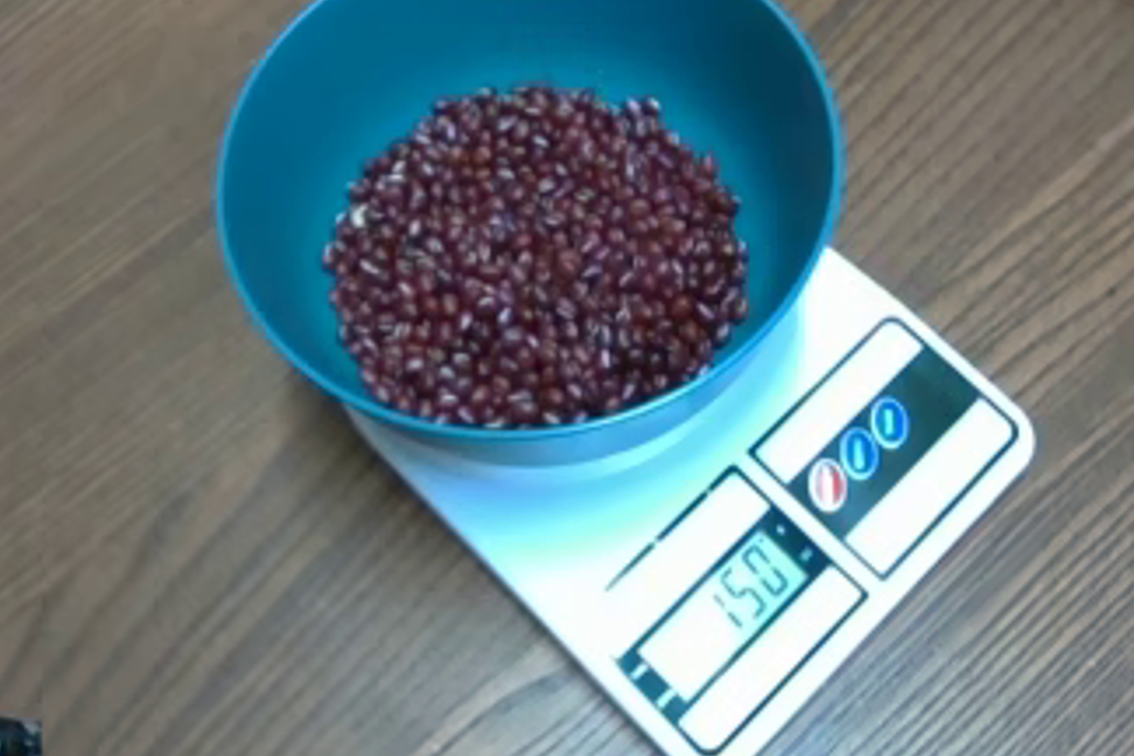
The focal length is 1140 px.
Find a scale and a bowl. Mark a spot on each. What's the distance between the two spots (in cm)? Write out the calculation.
Scale: pixel (708, 554), depth ≈ 33.6 cm
Bowl: pixel (568, 1), depth ≈ 35.5 cm
Offset across the image ≈ 17.5 cm
Depth offset = 35.5 - 33.6 = 1.9 cm
Total distance = √(offset across the image² + depth offset²) = √(17.5² + 1.9²) = 17.6 cm
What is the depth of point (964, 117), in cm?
42.2
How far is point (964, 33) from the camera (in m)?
0.439
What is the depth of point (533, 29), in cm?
36.4
